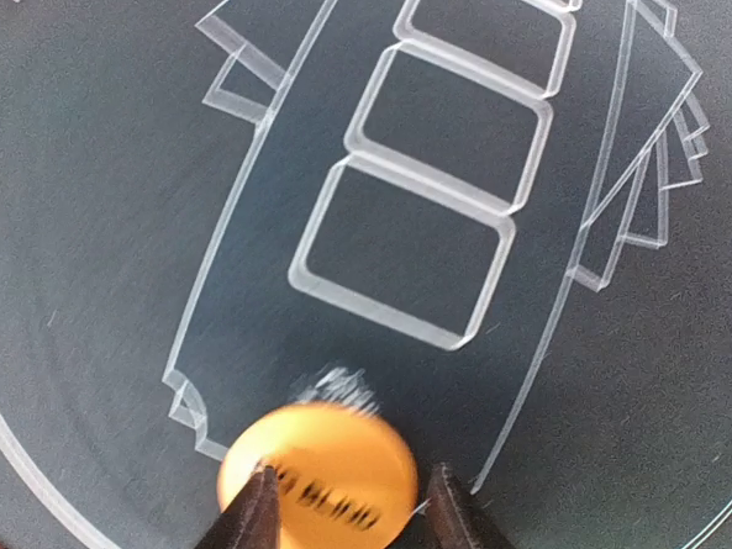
1. What distance separates point (259, 40) from the camera?
[a] 5 centimetres [b] 19 centimetres [c] 10 centimetres
[c] 10 centimetres
2. What's the camera's distance to point (496, 460)?
[a] 10 centimetres [b] 3 centimetres [c] 4 centimetres [d] 6 centimetres
[a] 10 centimetres
3. From the camera, how far is point (528, 295)?
[a] 3 centimetres [b] 6 centimetres [c] 10 centimetres
[c] 10 centimetres
4. Point (515, 496) to point (331, 353), how far?
[a] 3 centimetres [b] 4 centimetres [c] 10 centimetres [d] 7 centimetres
[d] 7 centimetres
5. Give me the depth of point (193, 445).
[a] 3 centimetres [b] 10 centimetres [c] 18 centimetres [d] 5 centimetres
[b] 10 centimetres
6. How far does point (515, 496) lie from the point of view of this shot?
[a] 6 centimetres [b] 10 centimetres [c] 2 centimetres [d] 4 centimetres
[b] 10 centimetres
